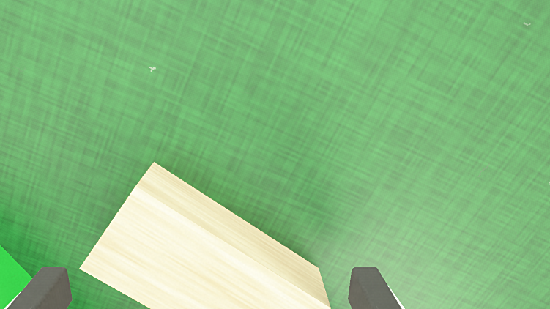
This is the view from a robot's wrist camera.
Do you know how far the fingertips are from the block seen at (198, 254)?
The gap is 1.5 centimetres.

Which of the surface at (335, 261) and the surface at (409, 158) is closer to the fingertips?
The surface at (335, 261).

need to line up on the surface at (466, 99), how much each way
Slide 9.5 centimetres right and 6.7 centimetres up.

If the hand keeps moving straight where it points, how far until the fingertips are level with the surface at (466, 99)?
1.7 centimetres forward.

